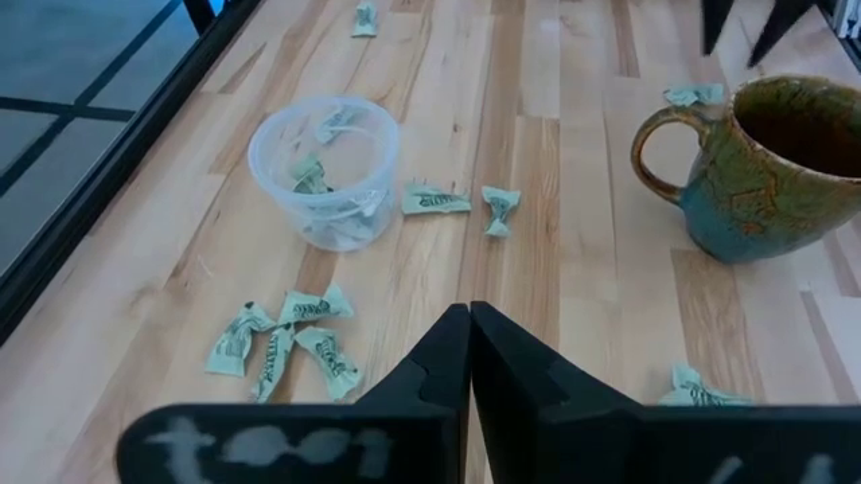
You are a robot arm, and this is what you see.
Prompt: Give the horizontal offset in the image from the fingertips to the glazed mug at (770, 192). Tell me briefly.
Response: 193 mm right, roughly.

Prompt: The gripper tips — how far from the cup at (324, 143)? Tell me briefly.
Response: About 281 mm.

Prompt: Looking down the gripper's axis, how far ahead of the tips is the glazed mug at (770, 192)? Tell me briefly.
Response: The glazed mug at (770, 192): 161 mm.

